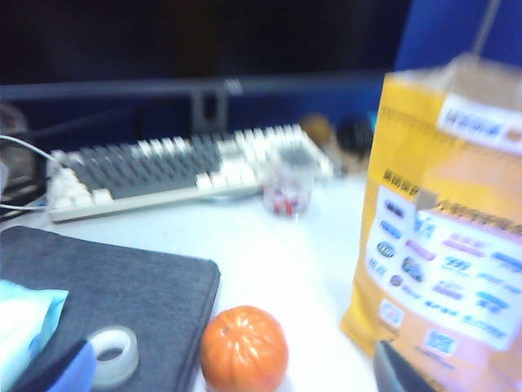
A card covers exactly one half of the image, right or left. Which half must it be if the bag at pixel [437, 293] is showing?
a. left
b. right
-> a
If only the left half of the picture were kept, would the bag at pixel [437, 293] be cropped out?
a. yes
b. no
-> a
